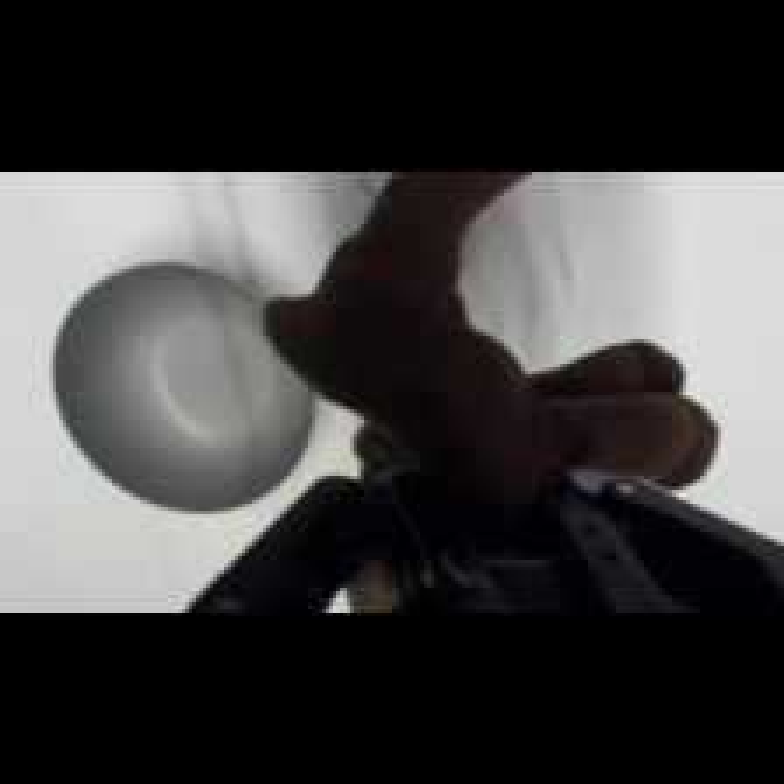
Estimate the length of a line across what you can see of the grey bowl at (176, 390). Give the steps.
Actual span: about 17.6 cm
Opposite edges: (113, 279), (243, 503)
Span in pixels = sqrt((243 - 113)^2 + (503 - 279)^2) = 259 px
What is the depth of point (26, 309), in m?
0.33
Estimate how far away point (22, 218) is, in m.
0.31
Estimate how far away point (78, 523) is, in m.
0.38
